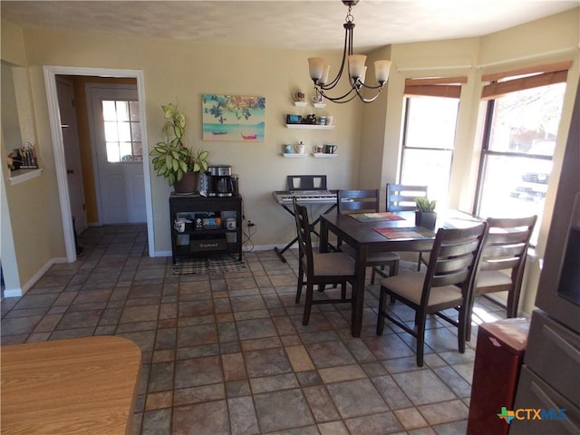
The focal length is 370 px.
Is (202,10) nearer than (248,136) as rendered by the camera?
Yes

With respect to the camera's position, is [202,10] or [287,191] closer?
[202,10]

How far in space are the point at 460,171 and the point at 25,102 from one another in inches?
174

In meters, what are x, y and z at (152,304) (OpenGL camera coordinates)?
(-1.18, -0.74, -3.15)

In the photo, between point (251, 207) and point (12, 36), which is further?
point (251, 207)

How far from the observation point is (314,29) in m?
3.26

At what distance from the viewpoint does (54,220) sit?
3.97 m

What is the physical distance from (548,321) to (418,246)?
4.83 feet

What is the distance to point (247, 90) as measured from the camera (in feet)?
13.5

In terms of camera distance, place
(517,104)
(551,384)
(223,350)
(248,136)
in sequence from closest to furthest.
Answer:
(551,384), (223,350), (517,104), (248,136)

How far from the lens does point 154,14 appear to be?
2.93 metres

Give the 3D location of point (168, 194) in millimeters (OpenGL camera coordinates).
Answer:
(-1402, 266, -4211)

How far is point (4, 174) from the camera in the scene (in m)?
3.06

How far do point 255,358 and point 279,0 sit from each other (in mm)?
2441

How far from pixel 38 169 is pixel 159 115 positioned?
4.34ft

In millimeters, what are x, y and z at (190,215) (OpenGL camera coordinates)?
(-1171, 27, -4320)

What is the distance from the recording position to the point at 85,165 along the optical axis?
536 centimetres

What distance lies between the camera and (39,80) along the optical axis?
11.9 feet

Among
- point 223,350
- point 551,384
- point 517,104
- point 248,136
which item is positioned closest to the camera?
point 551,384

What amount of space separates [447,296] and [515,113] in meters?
1.93

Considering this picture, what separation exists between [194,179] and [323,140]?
1.62 metres

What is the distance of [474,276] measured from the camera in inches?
97.8

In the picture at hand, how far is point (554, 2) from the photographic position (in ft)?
8.26
